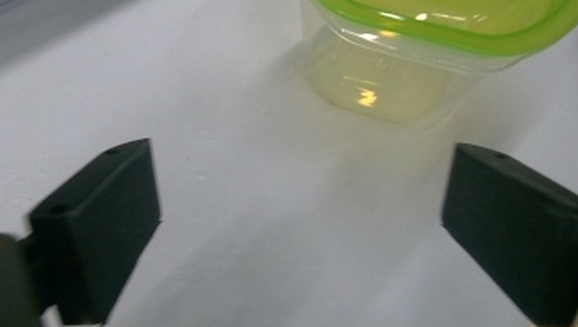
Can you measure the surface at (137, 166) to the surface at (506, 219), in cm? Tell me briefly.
The real-world distance between the surface at (137, 166) and the surface at (506, 219) is approximately 9 centimeters.
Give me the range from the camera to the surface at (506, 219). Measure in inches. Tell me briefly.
The surface at (506, 219) lies at roughly 3 inches from the camera.
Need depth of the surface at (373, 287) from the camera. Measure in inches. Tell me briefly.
The range from the camera to the surface at (373, 287) is 5 inches.
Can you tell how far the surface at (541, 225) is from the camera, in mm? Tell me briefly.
The surface at (541, 225) has a depth from the camera of 71 millimeters.
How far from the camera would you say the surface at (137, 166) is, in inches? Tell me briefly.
The camera is separated from the surface at (137, 166) by 4 inches.
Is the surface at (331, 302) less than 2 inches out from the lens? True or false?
false
